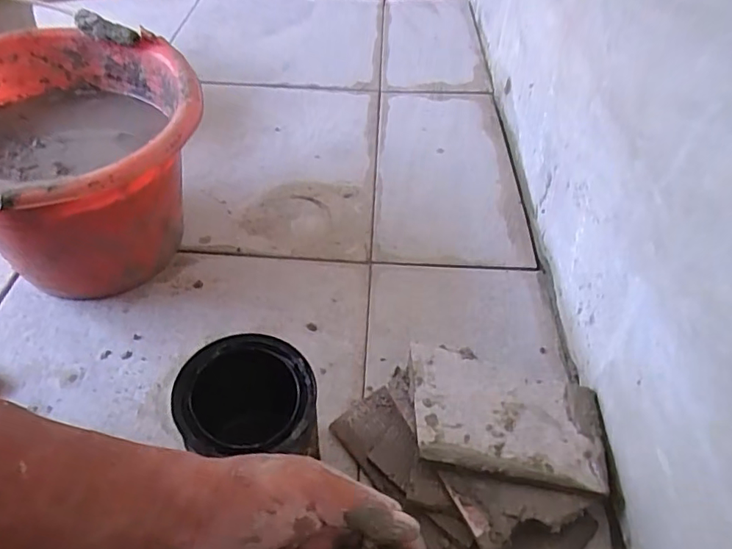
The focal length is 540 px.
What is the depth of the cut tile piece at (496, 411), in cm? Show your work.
Endpoints: (412, 398), (602, 441)
Real size ≈ 16.2 cm
Apparent size = sqrt((602 - 412)^2 + (441 - 398)^2) = 195 px
Distance from the camera = focal length * real size / apparent size = 540 * 16.2 / 195 = 44.9 cm
